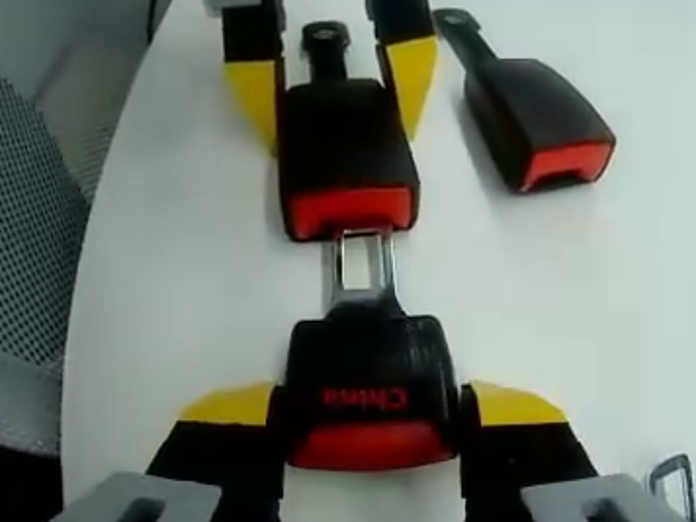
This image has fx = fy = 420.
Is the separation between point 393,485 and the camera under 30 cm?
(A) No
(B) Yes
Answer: B
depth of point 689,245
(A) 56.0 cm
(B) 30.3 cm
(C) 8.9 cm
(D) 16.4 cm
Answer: D
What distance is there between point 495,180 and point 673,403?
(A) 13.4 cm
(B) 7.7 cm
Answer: A
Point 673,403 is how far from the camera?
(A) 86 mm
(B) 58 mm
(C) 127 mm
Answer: C
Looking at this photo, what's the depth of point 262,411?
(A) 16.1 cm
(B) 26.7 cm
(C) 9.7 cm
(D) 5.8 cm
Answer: C
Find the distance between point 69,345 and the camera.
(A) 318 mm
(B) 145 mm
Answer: B
